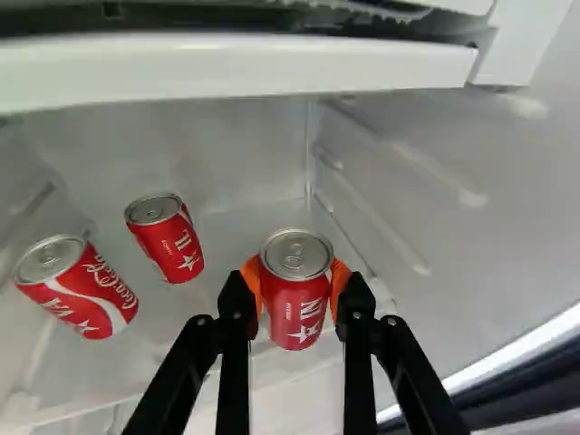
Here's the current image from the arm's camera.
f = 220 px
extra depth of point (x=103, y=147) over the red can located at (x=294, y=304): 18 centimeters
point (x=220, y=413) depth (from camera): 8 centimeters
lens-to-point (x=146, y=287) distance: 29 centimeters
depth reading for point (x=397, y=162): 22 centimeters
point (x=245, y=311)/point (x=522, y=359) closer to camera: point (x=245, y=311)
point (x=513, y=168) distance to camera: 13 centimeters
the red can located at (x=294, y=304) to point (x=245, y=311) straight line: 5 centimeters
